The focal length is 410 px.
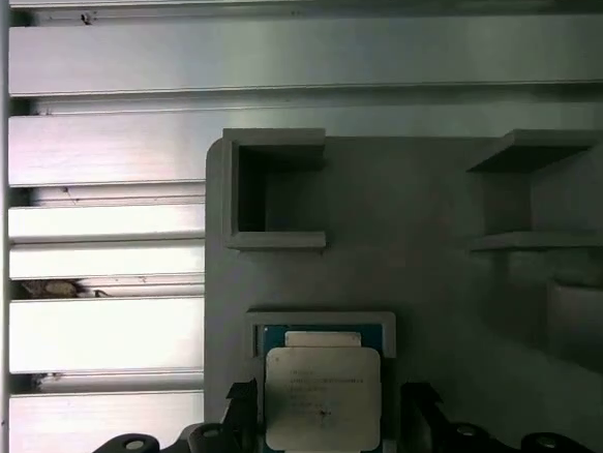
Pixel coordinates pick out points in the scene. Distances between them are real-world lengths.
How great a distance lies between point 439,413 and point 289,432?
0.197 feet

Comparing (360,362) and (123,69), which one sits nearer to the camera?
(360,362)

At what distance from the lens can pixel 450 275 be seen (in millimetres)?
166

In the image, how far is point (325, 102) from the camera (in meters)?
0.180

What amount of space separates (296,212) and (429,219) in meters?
0.055

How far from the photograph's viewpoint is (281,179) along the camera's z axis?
17.1 centimetres

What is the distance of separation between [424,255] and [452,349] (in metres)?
0.040

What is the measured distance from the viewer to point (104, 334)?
0.566 ft

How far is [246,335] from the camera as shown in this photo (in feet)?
0.506

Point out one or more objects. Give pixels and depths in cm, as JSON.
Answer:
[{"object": "cpu", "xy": [322, 400], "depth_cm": 14.9}, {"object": "grey parts holder", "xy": [430, 285], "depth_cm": 16.6}]

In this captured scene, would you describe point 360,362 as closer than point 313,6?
Yes

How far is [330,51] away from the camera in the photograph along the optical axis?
180mm

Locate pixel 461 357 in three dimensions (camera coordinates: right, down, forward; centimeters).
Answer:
(6.6, 5.4, 16.4)

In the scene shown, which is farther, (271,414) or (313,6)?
(313,6)

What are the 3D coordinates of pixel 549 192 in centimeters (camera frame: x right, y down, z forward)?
(9.5, -1.3, 15.5)

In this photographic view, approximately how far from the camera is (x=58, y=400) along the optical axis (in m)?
0.170

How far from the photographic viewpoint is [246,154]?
0.464ft

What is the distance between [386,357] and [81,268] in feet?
0.434
